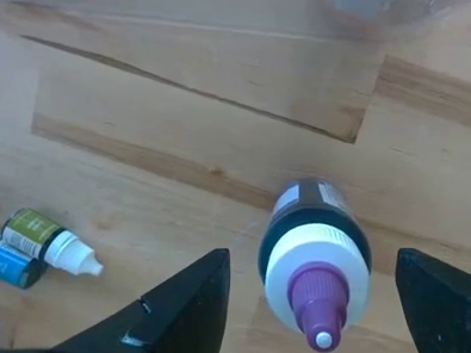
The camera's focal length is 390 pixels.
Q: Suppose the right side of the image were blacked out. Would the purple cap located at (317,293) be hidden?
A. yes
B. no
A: A
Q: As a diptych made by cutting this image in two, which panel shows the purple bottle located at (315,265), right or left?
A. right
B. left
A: A
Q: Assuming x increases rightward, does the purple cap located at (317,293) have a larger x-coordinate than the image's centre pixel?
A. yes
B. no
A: A
